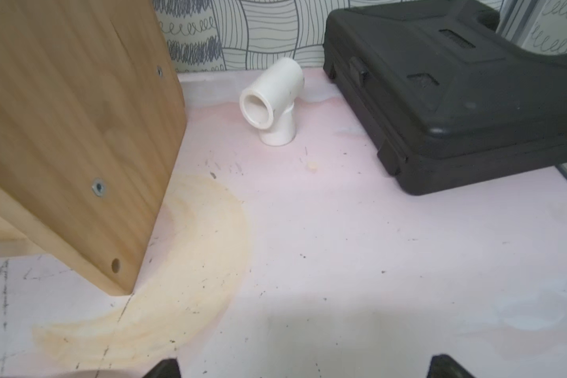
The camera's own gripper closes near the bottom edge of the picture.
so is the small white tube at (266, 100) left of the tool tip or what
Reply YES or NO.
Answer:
YES
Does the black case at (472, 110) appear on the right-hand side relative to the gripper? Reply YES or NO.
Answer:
YES
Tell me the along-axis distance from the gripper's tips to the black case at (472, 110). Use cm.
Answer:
about 13.2 centimeters
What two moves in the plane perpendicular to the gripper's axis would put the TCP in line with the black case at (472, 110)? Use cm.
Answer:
right 11.6 centimeters and up 6.9 centimeters
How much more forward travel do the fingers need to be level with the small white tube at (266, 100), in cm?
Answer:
about 16.8 centimeters
